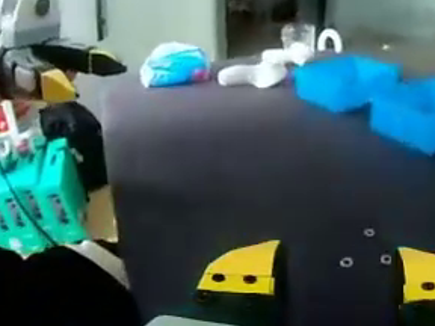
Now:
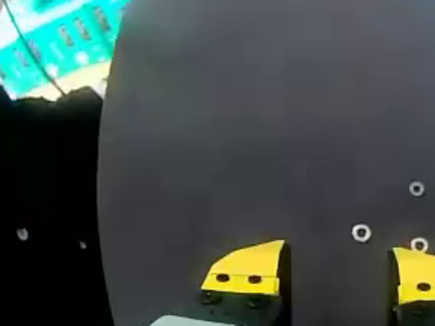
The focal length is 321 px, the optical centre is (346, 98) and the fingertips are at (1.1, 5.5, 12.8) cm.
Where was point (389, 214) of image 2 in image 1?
[357, 250]
